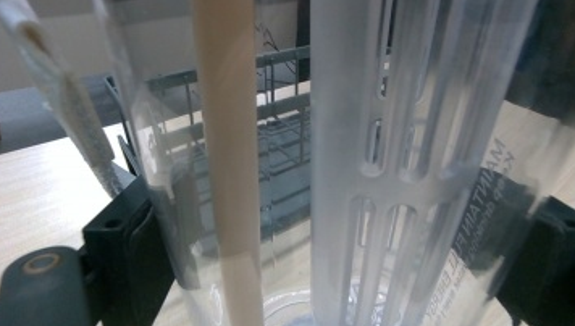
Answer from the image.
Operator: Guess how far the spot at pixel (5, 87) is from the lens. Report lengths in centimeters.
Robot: Depth: 132.0 cm.
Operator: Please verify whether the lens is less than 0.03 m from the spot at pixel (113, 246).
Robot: No
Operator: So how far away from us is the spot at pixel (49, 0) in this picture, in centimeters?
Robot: I'd say 126.4 cm.
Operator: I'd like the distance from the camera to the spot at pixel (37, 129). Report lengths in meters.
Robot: Its depth is about 1.700 m.
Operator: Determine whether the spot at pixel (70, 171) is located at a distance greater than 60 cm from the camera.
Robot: No
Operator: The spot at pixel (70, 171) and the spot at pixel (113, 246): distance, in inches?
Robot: Best guess: 12.1 in.
